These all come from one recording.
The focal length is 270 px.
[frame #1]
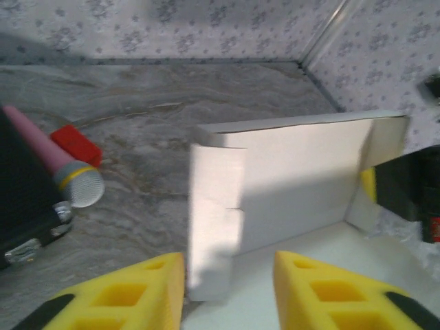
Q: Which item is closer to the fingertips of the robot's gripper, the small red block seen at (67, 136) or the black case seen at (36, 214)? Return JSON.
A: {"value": "black case"}
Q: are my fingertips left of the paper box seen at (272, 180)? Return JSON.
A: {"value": true}
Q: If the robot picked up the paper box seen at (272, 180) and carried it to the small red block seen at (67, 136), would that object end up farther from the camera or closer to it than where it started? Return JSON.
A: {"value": "farther"}
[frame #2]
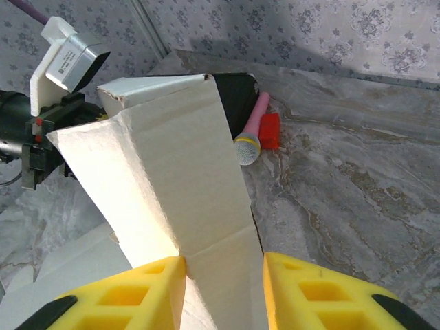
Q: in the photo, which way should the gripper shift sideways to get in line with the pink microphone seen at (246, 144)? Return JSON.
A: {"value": "right"}
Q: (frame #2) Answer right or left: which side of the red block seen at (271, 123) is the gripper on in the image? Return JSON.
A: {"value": "left"}
